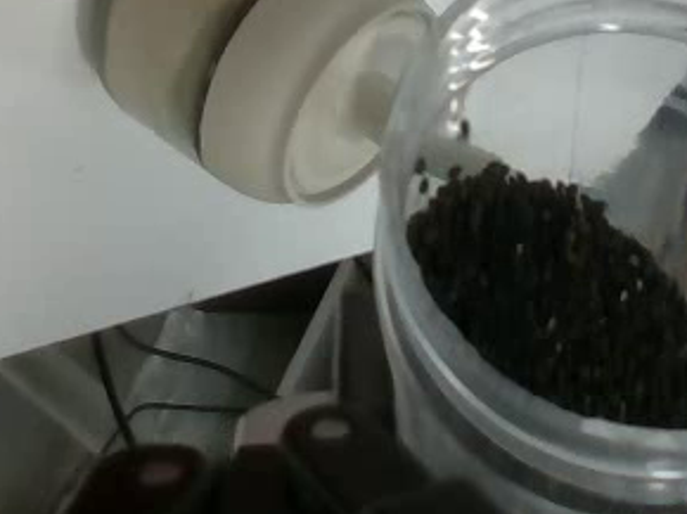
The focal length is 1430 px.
[request] Depth to the spot at pixel (x=373, y=5), please.
1: 15.1 in 2: 29.0 in 3: 4.1 in 4: 7.9 in
[reply] 1: 15.1 in
[request] What depth does the camera see the spot at pixel (x=392, y=458) at?
1: 10.3 in 2: 5.4 in
[reply] 2: 5.4 in
[request] From the camera's point of view, is the spot at pixel (x=188, y=479) or the spot at pixel (x=138, y=107) farther away?
1: the spot at pixel (x=188, y=479) 2: the spot at pixel (x=138, y=107)
[reply] 2: the spot at pixel (x=138, y=107)
[request] Estimate how far from the lens the spot at pixel (x=273, y=162) is.
1: 15.3 in 2: 9.9 in
[reply] 1: 15.3 in
